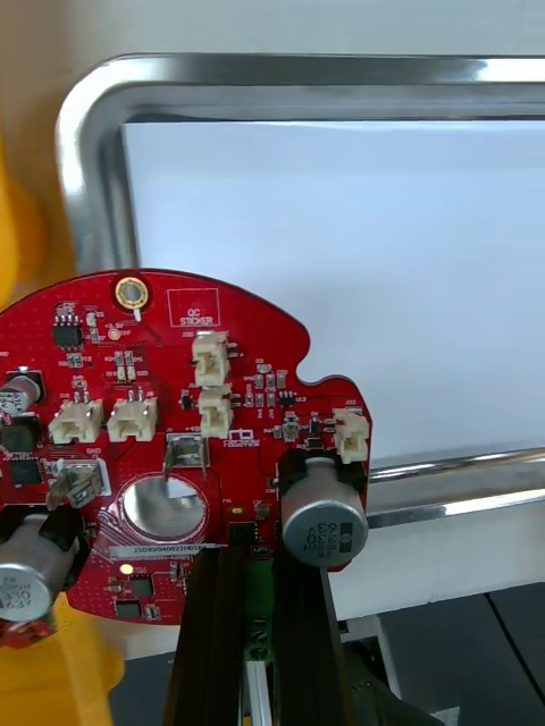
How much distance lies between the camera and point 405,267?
25.4cm

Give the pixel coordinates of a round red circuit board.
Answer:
[170,442]

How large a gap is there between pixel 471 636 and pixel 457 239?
0.602 meters

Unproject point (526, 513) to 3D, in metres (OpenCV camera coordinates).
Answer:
(0.210, 0.128, 0.350)

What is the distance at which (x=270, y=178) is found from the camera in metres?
0.225

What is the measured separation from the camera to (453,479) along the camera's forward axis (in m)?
0.299

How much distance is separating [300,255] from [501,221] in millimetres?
120

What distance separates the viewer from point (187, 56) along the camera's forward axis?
17.6cm

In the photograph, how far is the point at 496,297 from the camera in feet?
0.892

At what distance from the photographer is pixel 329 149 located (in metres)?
0.225

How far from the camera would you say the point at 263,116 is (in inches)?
8.36

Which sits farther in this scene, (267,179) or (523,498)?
(523,498)

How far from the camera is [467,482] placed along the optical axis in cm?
29.7

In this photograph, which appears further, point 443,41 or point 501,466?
point 501,466

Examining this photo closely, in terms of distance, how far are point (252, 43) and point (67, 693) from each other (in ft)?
1.409

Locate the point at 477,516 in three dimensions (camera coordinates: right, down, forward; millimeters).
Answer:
(167, 127, 342)

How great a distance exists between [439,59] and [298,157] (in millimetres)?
74

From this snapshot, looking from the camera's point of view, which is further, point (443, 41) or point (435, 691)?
point (435, 691)
